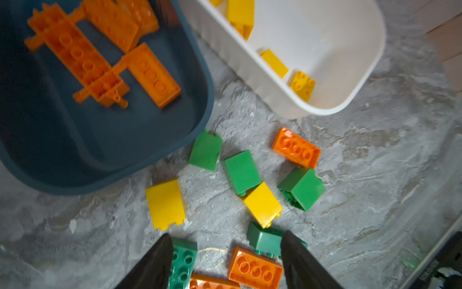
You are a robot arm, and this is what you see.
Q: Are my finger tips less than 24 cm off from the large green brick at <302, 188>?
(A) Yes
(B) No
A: A
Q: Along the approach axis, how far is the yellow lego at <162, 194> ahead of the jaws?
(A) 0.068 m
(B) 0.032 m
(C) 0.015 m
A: A
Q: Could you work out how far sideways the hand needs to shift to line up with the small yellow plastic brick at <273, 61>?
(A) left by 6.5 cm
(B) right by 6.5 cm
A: B
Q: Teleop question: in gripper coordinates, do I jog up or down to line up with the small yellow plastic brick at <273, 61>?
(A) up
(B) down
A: A
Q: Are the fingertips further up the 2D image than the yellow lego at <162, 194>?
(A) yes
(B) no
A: B
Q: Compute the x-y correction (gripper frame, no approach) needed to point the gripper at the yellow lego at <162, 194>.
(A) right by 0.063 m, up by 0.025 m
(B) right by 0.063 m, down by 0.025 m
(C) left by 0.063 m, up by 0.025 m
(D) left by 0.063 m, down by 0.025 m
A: D
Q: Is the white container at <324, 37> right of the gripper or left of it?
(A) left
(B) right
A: B
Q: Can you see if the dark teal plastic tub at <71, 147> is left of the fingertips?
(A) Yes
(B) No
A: A
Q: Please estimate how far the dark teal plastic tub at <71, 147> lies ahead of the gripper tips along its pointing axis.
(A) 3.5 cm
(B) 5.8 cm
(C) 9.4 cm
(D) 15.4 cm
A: C
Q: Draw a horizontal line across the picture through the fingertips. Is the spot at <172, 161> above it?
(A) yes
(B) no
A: A
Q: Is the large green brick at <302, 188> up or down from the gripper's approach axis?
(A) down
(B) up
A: A
